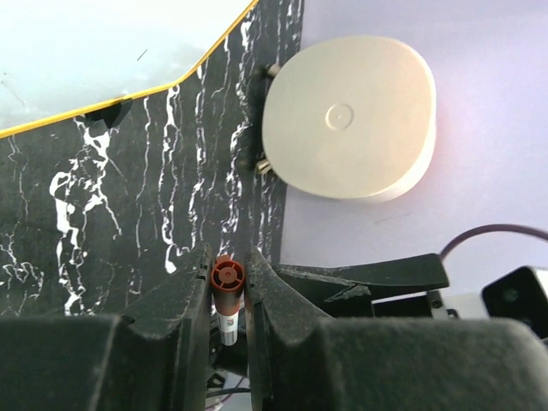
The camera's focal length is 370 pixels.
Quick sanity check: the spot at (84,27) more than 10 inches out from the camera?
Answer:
no
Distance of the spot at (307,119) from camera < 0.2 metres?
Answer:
no
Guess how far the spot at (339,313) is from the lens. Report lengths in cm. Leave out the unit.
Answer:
26.9
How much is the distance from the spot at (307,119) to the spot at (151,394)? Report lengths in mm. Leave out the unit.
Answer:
517
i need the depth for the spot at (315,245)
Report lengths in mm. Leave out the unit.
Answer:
779
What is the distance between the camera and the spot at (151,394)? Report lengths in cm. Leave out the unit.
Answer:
5.4
